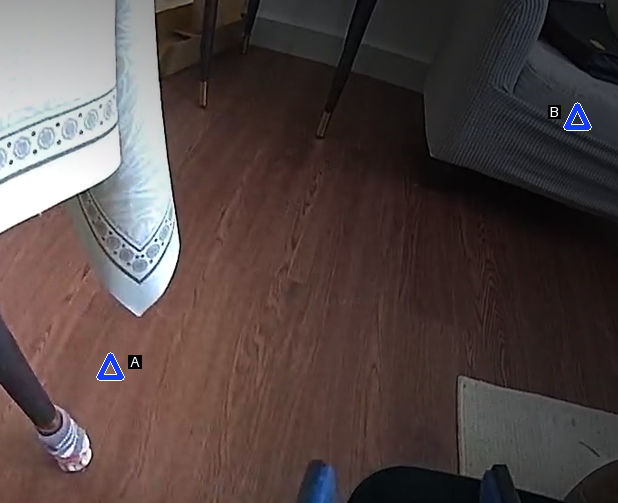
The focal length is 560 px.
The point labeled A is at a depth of twenty-eight inches.
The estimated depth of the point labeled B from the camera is thirty-eight inches.
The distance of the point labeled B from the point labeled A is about thirty-six inches.
